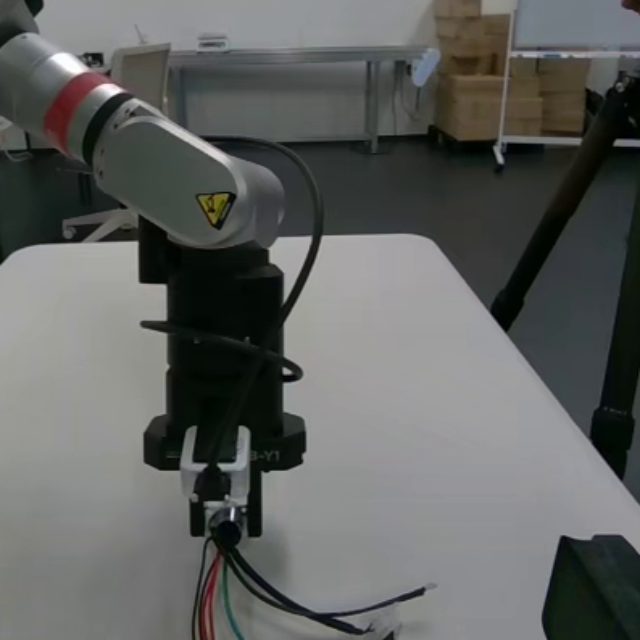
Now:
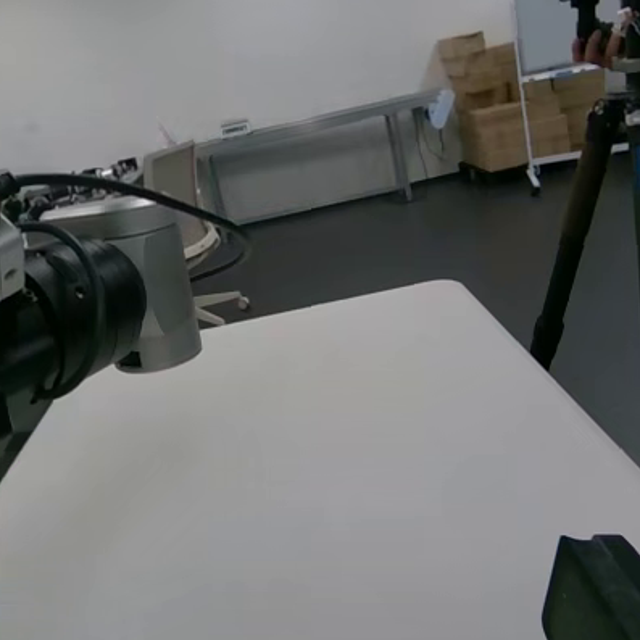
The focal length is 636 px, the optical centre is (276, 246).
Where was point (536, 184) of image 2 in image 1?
[500, 161]
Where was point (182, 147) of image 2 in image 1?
[157, 49]
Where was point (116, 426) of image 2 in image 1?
[49, 327]
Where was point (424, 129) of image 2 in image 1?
[403, 84]
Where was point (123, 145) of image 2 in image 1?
[94, 37]
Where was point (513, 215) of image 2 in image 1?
[472, 187]
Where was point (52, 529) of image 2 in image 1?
out of view
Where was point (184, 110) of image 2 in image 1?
[163, 13]
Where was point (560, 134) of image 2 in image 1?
[532, 117]
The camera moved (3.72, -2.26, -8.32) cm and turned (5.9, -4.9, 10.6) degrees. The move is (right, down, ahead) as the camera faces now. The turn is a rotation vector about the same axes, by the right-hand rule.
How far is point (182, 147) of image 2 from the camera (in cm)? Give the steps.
Match in image 1: (157, 49)
Lens distortion: small
Without the rotation = (157, 49) rotated by (-5.9, 4.9, -10.6) degrees = (188, 140)
Disparity in y = 140 - 147 = -7 px, too small to triangulate
Depth: about 326.8 cm
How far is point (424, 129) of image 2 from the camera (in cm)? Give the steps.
Match in image 1: (403, 84)
Lens distortion: small
Without the rotation = (403, 84) rotated by (-5.9, 4.9, -10.6) degrees = (431, 124)
Disparity in x = 431 - 424 = 7 px, too small to triangulate
Depth: about 553.9 cm
